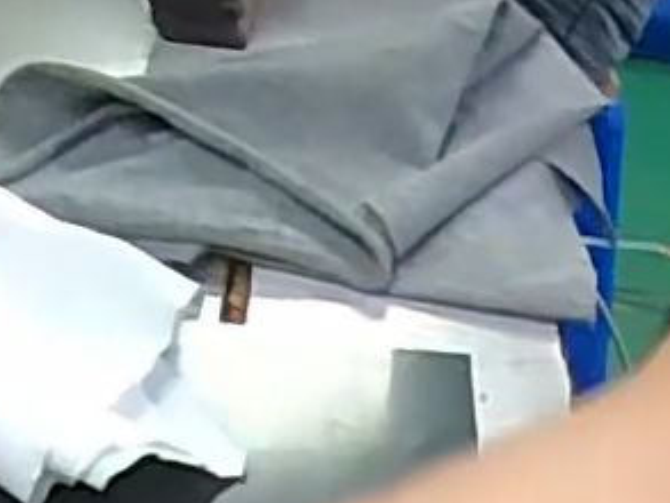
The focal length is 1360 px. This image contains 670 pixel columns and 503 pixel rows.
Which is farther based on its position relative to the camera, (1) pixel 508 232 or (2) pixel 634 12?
(2) pixel 634 12

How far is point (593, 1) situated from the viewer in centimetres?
125.7

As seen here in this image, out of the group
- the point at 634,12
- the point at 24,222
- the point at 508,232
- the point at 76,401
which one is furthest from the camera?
the point at 634,12

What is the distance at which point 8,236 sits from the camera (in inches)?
12.67

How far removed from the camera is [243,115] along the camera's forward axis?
39.2 centimetres

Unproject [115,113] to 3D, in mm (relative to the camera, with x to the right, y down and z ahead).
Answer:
(-66, -42, 408)

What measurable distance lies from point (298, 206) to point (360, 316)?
40 mm

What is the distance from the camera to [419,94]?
40.4cm

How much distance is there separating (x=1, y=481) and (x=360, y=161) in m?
0.149

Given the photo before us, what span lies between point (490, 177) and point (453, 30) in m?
0.058

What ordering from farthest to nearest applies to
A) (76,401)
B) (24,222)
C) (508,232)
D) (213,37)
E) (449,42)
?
(213,37) > (449,42) > (508,232) > (24,222) > (76,401)

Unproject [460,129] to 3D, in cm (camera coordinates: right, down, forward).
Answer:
(4.0, -3.9, 42.6)

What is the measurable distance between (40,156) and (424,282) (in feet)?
0.393

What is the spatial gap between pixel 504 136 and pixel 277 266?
9.4cm

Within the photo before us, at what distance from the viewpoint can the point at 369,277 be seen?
356 mm

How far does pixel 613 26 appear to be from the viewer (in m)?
1.293

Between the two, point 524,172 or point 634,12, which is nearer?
point 524,172

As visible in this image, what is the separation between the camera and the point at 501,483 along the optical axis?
18.0cm

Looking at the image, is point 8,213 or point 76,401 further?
point 8,213

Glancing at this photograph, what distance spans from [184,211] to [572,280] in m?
0.104

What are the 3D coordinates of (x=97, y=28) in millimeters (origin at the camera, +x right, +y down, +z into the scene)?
(-83, -77, 470)

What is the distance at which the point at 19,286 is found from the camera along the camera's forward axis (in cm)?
31.3

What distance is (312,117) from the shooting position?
15.63 inches
